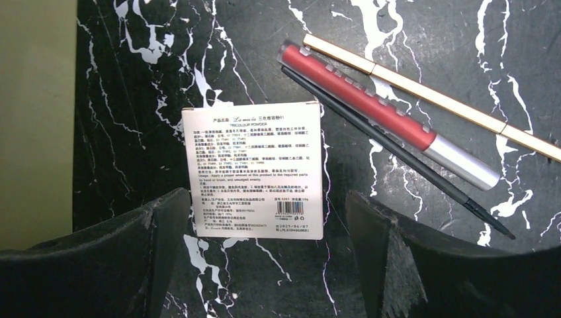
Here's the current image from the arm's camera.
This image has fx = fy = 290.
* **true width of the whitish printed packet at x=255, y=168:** 8.5 centimetres.
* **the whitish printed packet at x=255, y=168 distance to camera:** 17.8 centimetres.
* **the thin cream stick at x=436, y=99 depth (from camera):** 14.9 centimetres.
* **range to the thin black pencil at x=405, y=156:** 16.0 centimetres.
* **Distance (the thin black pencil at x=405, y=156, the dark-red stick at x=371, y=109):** 3.4 centimetres.
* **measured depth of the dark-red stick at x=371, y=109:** 15.1 centimetres.
